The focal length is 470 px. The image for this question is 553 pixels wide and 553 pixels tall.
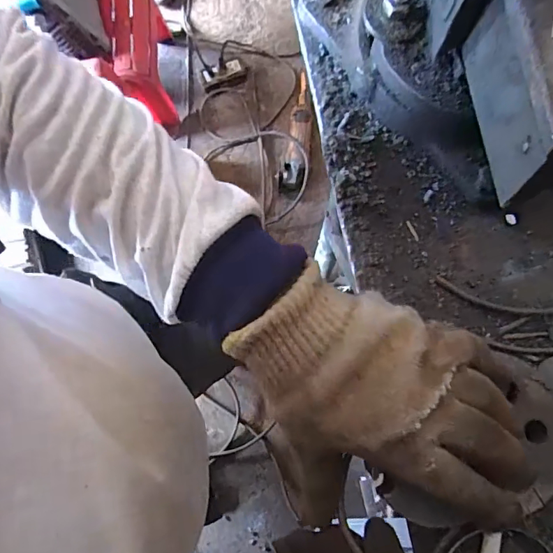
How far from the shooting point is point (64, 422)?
0.740ft

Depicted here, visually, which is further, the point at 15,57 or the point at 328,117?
the point at 328,117

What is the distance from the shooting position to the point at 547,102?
24.8 cm

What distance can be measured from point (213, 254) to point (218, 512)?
108.3 centimetres

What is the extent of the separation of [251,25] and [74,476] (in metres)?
1.493

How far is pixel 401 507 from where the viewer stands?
10.08 inches

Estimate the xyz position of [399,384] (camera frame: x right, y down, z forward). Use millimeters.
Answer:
(63, 56, 232)

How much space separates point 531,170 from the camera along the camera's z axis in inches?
10.78

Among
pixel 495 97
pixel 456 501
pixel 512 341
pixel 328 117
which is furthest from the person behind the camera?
pixel 328 117

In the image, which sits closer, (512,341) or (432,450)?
(432,450)

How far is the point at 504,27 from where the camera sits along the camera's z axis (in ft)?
0.903

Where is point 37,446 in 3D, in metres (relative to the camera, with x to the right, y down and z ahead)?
(-0.109, 0.079, 0.216)

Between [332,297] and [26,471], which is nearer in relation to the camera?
[26,471]

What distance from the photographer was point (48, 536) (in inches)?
8.28

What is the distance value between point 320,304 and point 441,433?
9.1 cm

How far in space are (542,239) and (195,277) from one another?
29.1 centimetres

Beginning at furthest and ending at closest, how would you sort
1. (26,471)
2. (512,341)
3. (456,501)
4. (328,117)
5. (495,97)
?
(328,117) → (512,341) → (495,97) → (456,501) → (26,471)

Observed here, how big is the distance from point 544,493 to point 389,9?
344 mm

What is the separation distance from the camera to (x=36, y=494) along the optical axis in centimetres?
21.2

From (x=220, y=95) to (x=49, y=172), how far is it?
1.279 meters

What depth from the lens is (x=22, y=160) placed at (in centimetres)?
23.4

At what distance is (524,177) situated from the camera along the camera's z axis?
280mm

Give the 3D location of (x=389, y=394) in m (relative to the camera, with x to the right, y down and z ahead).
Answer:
(0.058, 0.060, 0.230)
